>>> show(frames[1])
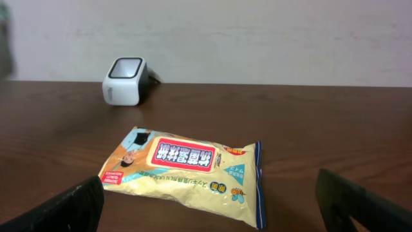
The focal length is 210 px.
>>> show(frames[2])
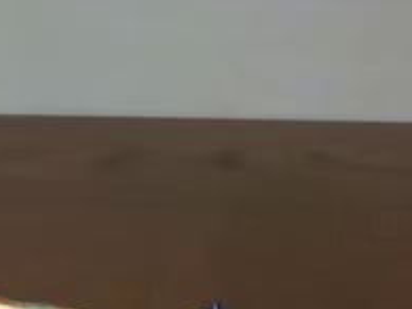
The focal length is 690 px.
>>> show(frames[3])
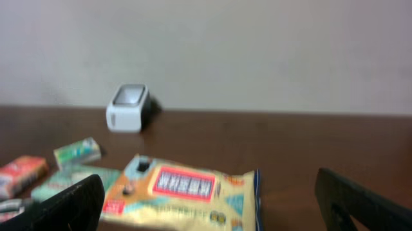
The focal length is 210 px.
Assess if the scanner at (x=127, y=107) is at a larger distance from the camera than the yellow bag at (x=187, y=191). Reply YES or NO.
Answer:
YES
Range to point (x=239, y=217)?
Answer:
About 25 centimeters
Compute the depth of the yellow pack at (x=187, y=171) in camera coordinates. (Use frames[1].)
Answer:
About 26 centimeters
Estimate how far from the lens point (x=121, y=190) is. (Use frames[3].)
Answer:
About 29 centimeters
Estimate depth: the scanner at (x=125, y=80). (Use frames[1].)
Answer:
About 47 centimeters
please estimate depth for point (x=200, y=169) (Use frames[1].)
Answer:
About 26 centimeters
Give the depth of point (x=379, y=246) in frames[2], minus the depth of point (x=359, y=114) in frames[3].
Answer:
-14 centimeters
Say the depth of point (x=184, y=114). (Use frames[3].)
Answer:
About 61 centimeters
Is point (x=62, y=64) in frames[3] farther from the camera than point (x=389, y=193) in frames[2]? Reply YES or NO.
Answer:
YES
